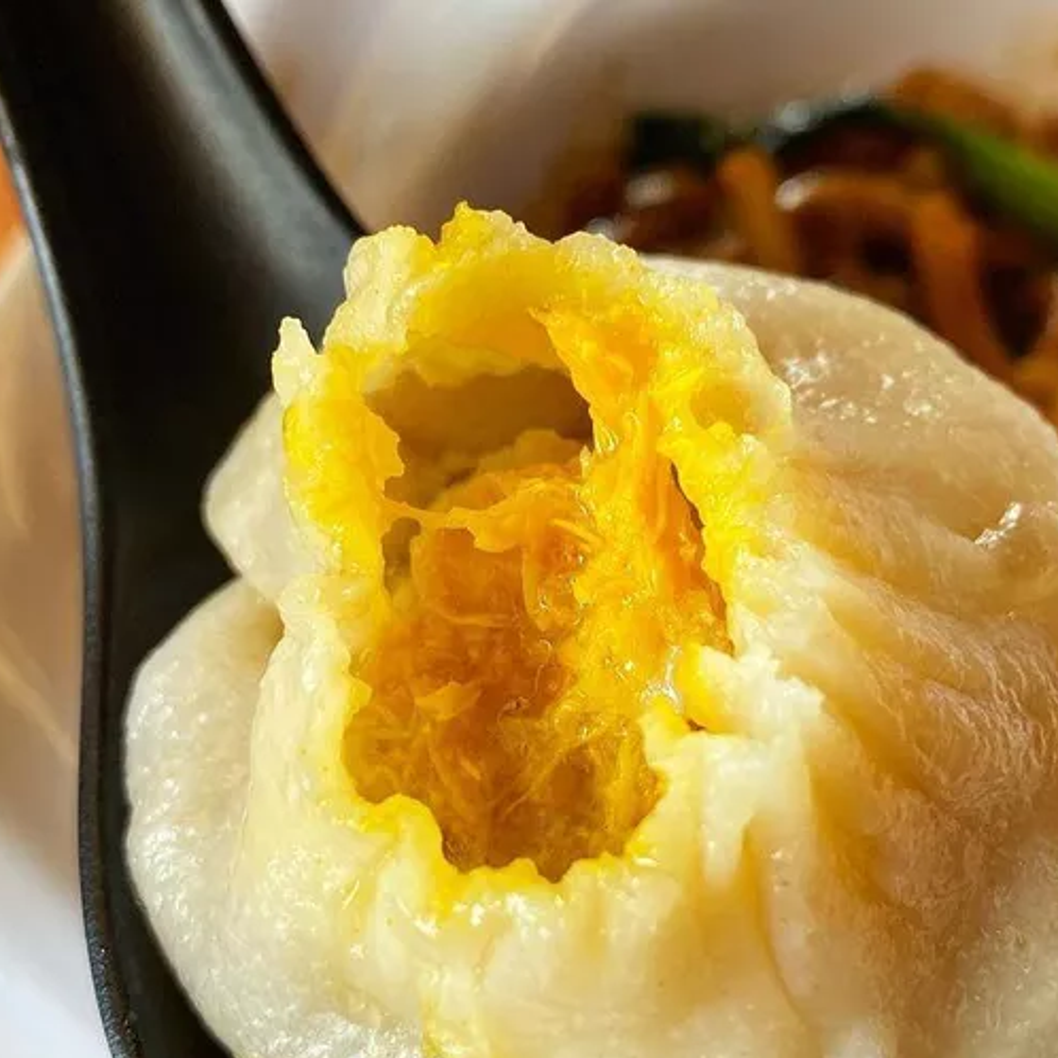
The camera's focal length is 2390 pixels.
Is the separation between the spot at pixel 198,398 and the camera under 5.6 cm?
no
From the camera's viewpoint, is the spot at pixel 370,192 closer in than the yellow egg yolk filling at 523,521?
no
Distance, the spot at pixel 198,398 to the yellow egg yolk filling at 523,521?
around 3.9 cm
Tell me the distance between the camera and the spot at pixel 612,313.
around 10.3 cm
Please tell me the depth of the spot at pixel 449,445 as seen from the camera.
around 11.3 cm
